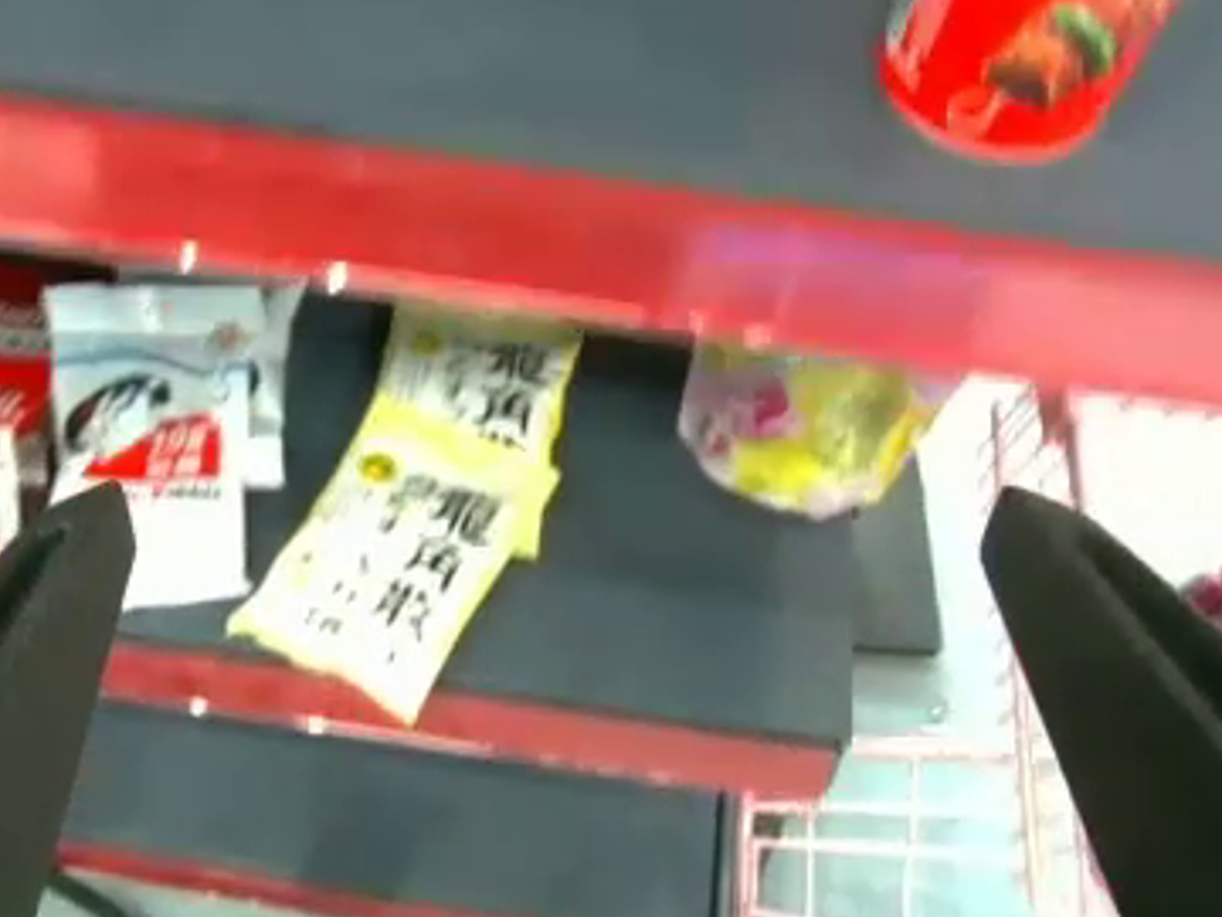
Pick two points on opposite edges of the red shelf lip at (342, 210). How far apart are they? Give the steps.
Real size ≈ 4.0 cm
Endpoints: (333, 283), (352, 145)
Size in the image = √((352 - 333)² + (283 - 145)²) = 139 px
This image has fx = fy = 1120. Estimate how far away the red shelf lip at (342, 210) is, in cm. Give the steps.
Distance from the camera = focal length · real size / size in the image = 1120 · 4.0 / 139 = 32.2 cm
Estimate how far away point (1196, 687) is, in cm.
8.8
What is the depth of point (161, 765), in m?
1.063
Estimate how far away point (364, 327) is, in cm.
80.1
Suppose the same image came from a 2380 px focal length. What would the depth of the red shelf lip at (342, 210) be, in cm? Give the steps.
Distance from the camera = focal length · real size / size in the image = 2380 · 4.0 / 139 = 68.5 cm
